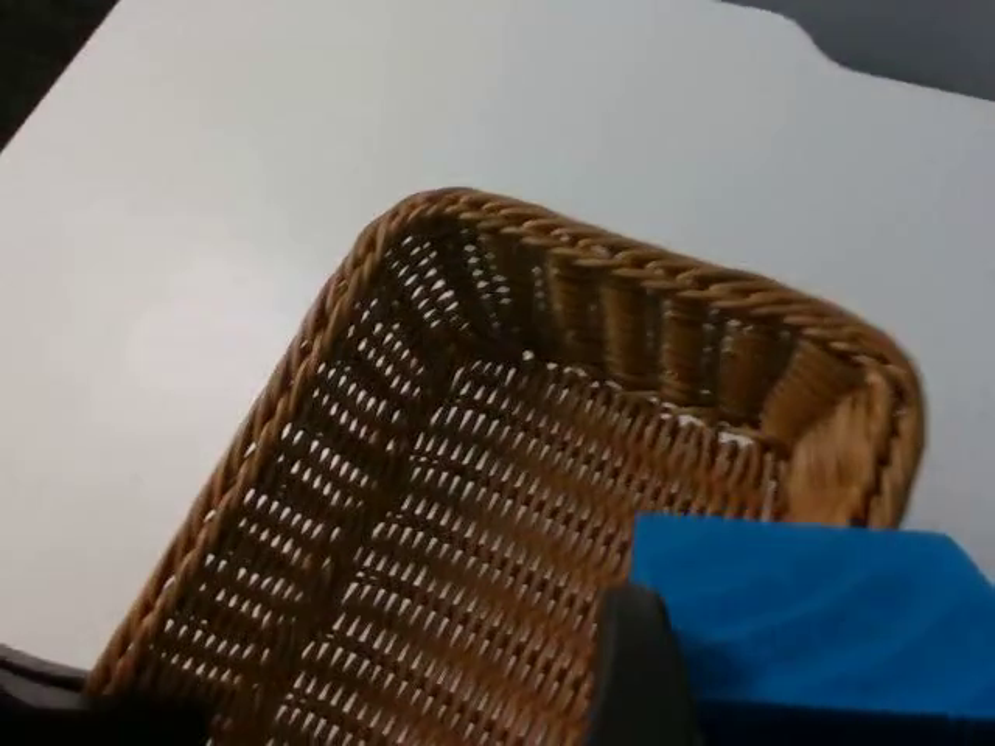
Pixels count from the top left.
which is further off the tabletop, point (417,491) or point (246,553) point (246,553)
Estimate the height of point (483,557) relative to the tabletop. 40 mm
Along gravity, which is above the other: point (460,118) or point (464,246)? point (464,246)
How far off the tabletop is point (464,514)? 40 mm
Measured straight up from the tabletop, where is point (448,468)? 40 mm
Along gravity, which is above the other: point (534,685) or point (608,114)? point (534,685)
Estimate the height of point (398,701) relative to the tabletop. 42 mm
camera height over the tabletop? 428 mm
